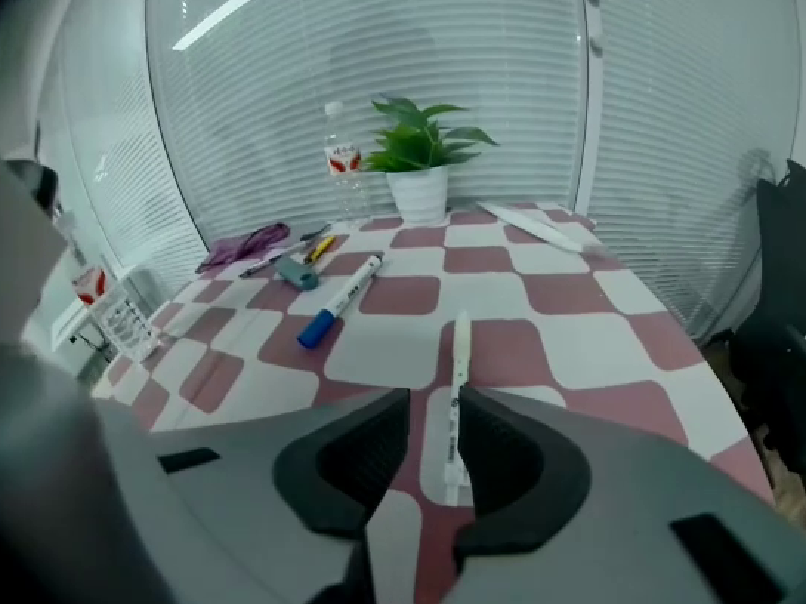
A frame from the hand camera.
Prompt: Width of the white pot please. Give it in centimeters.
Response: 8.6 cm

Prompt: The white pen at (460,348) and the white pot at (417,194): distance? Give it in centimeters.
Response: 26.3 cm

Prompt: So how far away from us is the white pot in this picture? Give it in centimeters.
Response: 34.2 cm

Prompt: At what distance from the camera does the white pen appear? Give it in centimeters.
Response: 16.3 cm

